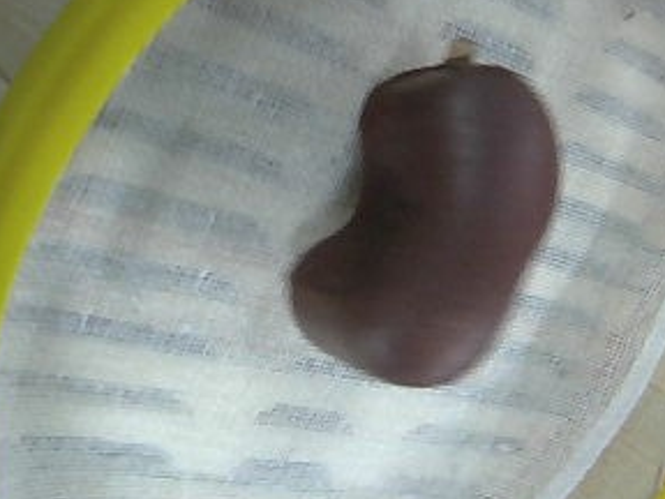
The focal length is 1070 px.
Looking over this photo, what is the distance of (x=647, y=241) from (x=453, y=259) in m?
0.093

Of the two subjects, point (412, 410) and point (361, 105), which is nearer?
point (361, 105)

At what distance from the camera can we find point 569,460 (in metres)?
0.311

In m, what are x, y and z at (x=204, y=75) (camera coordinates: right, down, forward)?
(-0.024, -0.033, 0.199)

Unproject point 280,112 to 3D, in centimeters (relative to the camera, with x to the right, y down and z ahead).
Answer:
(-1.0, -2.8, 21.4)

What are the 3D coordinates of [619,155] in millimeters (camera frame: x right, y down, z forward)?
(74, -24, 280)

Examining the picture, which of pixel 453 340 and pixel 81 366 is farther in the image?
pixel 453 340

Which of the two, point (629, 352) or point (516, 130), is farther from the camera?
point (629, 352)

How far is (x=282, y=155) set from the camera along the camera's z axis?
22.1 cm

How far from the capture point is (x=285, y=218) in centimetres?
22.8

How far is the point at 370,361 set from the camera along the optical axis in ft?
0.787

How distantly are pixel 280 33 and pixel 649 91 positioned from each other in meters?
0.115

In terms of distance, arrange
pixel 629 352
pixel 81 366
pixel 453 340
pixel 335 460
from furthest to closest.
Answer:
pixel 629 352, pixel 335 460, pixel 453 340, pixel 81 366

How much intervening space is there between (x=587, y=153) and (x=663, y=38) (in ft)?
0.113

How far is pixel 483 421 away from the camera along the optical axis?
0.296 metres

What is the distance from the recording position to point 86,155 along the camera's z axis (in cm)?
19.3

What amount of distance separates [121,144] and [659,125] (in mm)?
152

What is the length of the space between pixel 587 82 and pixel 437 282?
0.070m

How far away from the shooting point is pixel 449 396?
0.284 metres

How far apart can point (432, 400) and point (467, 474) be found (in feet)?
0.101

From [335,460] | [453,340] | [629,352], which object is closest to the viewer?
[453,340]

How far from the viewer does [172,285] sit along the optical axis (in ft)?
0.718

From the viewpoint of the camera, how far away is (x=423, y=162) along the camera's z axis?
22.3cm
